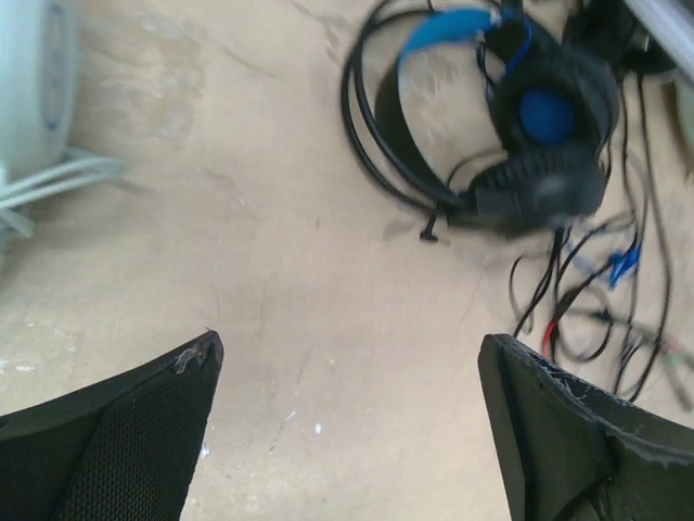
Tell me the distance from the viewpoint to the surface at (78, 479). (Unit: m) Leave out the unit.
0.080
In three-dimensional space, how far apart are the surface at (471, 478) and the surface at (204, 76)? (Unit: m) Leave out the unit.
0.350
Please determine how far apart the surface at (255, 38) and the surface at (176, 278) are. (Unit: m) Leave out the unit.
0.165
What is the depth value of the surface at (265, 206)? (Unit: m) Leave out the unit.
0.305
